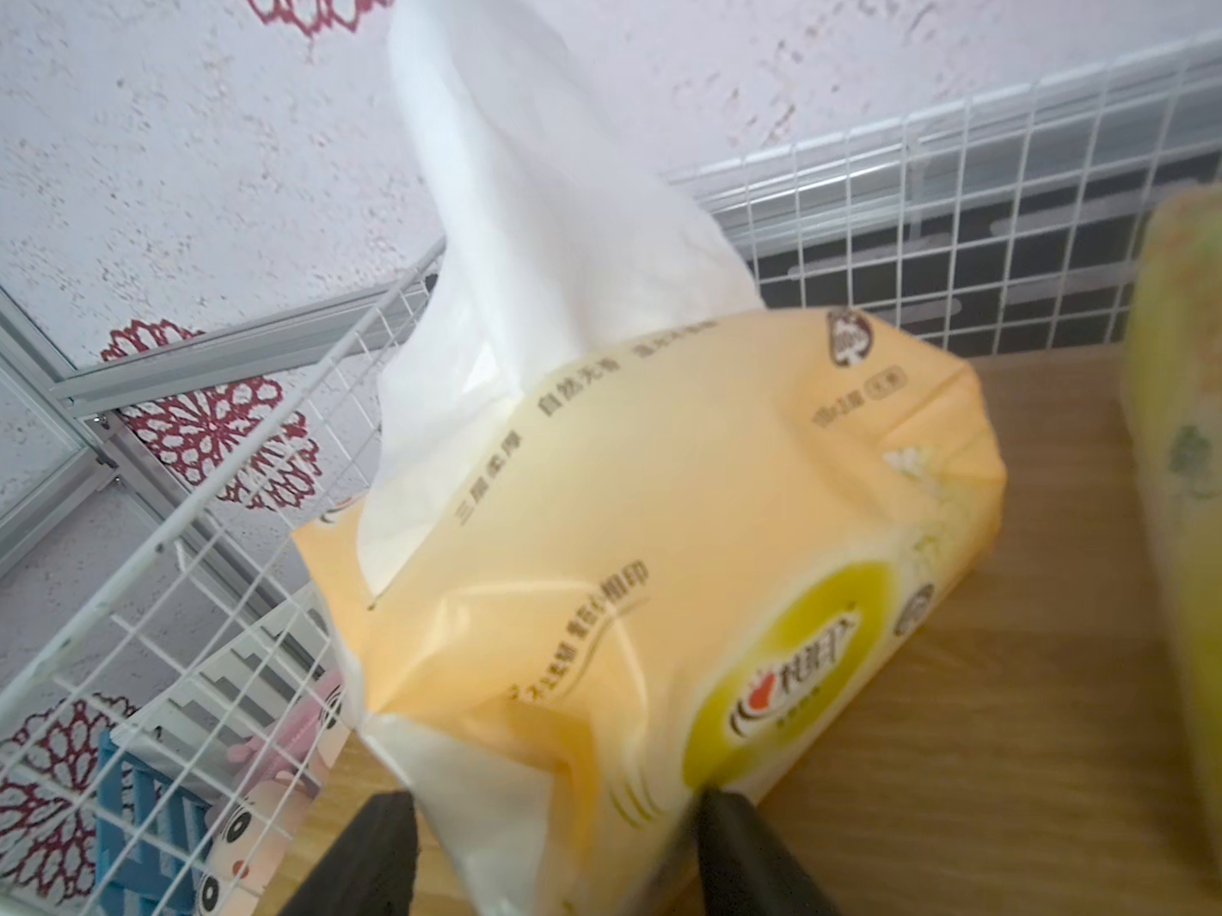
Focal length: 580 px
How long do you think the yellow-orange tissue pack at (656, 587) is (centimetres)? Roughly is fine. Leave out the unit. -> 12
